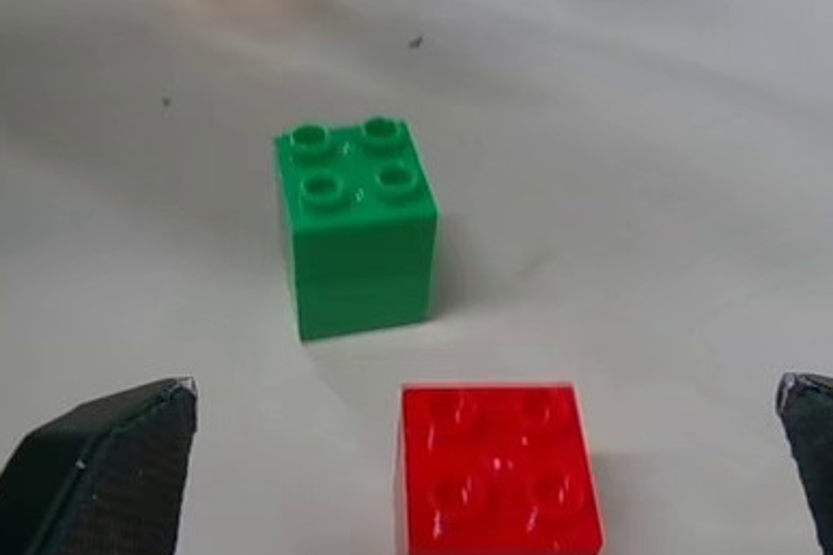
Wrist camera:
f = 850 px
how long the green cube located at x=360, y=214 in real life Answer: 44 mm
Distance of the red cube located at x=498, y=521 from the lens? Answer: 132 mm
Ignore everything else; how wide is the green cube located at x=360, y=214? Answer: 30 mm
